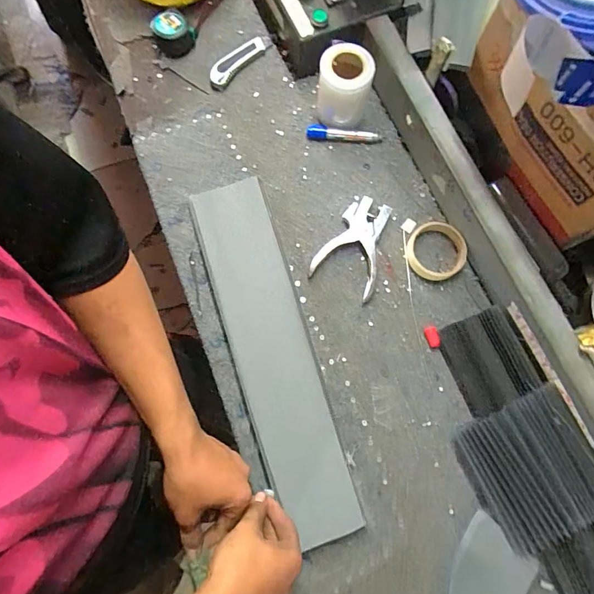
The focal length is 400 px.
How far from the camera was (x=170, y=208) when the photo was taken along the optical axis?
621mm

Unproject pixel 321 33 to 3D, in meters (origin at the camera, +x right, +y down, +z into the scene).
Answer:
(0.039, -0.410, 0.601)

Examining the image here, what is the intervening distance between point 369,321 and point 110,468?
1.197ft

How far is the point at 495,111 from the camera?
0.567 meters

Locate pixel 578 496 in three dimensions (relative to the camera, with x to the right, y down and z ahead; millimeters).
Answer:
(341, 241, 479)

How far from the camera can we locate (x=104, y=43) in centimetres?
70.6

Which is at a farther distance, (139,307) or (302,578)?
(302,578)

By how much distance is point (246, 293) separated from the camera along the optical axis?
58.6cm

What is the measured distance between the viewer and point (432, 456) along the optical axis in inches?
21.04

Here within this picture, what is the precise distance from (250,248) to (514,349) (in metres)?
0.397

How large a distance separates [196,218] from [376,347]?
333 millimetres

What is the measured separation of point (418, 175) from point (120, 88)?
51.8cm

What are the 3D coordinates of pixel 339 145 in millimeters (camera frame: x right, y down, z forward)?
(70, -249, 638)

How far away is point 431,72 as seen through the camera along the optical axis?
22.09 inches

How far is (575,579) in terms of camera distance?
0.460 m

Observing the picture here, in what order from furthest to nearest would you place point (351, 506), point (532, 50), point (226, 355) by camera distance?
1. point (226, 355)
2. point (351, 506)
3. point (532, 50)

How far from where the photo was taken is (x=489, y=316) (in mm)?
539

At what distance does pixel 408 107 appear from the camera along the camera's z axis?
606 millimetres

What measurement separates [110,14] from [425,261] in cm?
72.4

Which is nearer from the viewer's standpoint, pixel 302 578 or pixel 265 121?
pixel 302 578

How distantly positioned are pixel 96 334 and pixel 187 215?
0.274 metres

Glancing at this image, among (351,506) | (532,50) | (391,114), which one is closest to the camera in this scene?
(532,50)
